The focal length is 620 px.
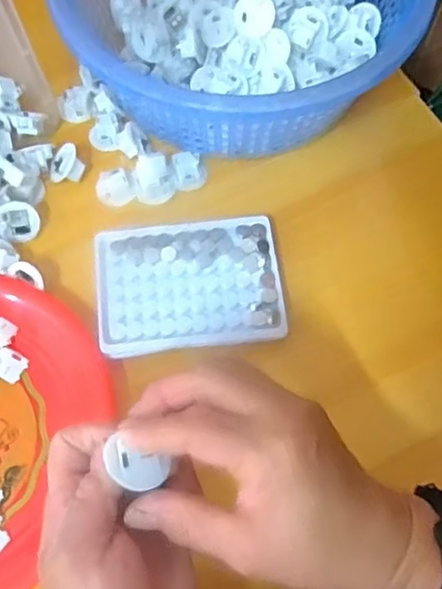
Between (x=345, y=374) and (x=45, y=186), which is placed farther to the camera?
(x=45, y=186)

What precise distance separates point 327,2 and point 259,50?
0.235 feet

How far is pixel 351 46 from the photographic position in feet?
1.685

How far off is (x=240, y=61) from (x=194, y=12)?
69mm

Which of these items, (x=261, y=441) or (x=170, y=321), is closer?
(x=261, y=441)

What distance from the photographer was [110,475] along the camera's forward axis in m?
0.287

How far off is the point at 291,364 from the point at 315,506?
191 mm

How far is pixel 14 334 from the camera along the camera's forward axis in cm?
44.1

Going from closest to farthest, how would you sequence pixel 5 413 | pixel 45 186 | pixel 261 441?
pixel 261 441 < pixel 5 413 < pixel 45 186

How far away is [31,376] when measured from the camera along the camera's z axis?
0.433m

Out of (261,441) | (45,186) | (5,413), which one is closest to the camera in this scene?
(261,441)

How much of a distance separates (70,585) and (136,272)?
243 millimetres

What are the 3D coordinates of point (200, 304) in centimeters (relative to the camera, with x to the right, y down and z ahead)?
(-1.5, 0.8, 44.6)

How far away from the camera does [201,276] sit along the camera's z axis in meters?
0.454

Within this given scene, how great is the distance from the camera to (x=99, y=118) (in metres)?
0.514

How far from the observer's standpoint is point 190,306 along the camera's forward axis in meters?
0.445

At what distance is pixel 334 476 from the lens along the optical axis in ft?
0.879

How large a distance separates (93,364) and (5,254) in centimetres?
10.6

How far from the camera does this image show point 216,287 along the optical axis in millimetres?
450

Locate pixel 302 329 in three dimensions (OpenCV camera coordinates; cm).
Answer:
(5.9, 2.6, 45.5)

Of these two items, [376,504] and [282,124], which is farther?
[282,124]

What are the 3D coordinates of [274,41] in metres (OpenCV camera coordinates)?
(0.042, -0.201, 0.508)

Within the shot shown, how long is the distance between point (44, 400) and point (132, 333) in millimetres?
77
